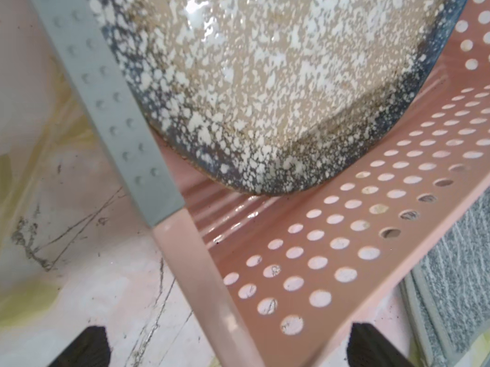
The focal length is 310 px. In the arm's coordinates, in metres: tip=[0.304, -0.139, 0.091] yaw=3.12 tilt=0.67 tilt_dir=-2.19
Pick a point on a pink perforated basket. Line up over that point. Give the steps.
Pink perforated basket: at (282, 264)
Spot straight below the gripper: (228, 343)
Error right in the picture ~ 0.044 m
Error up in the picture ~ 0.010 m
Picture right, in the arm's axes = (cos(yaw), sin(yaw)) = (cos(3.12), sin(3.12)) = (-1.000, 0.022)
Picture up, in the arm's axes = (-sin(yaw), cos(yaw)) = (-0.022, -1.000)
Move = error right * picture right + error up * picture up = 0.044 * (-1.000, 0.022) + 0.010 * (-0.022, -1.000) = (-0.044, -0.009) m
New position = tip + move = (0.304, -0.139) + (-0.044, -0.009) = (0.260, -0.148) m
Length of the move = sqrt((-0.044)**2 + (-0.009)**2) = 0.045 m
Lined up before moving (within 0.02 m)? 0.045 >= 0.02, so no
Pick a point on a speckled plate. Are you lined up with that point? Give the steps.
Speckled plate: at (276, 9)
Spot straight below the gripper: (228, 343)
Error right in the picture ~ 0.035 m
Error up in the picture ~ 0.120 m
Picture right, in the arm's axes = (cos(yaw), sin(yaw)) = (cos(3.12), sin(3.12)) = (-1.000, 0.022)
Picture up, in the arm's axes = (-sin(yaw), cos(yaw)) = (-0.022, -1.000)
Move = error right * picture right + error up * picture up = 0.035 * (-1.000, 0.022) + 0.120 * (-0.022, -1.000) = (-0.038, -0.119) m
New position = tip + move = (0.304, -0.139) + (-0.038, -0.119) = (0.266, -0.258) m
Length of the move = sqrt((-0.038)**2 + (-0.119)**2) = 0.125 m
Lined up (within 0.02 m)? 0.125 >= 0.02, so no
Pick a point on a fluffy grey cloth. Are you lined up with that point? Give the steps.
Fluffy grey cloth: at (461, 290)
Spot straight below the gripper: (228, 343)
Error right in the picture ~ 0.243 m
Error up in the picture ~ -0.035 m, after correcting for the viewing angle (in raw pixels, the point is above the landing spot)
Picture right, in the arm's axes = (cos(yaw), sin(yaw)) = (cos(3.12), sin(3.12)) = (-1.000, 0.022)
Picture up, in the arm's axes = (-sin(yaw), cos(yaw)) = (-0.022, -1.000)
Move = error right * picture right + error up * picture up = 0.243 * (-1.000, 0.022) + (-0.035) * (-0.022, -1.000) = (-0.242, 0.040) m
New position = tip + move = (0.304, -0.139) + (-0.242, 0.040) = (0.062, -0.099) m
Length of the move = sqrt((-0.242)**2 + 0.040**2) = 0.245 m
Lined up (within 0.02 m)? 0.245 >= 0.02, so no
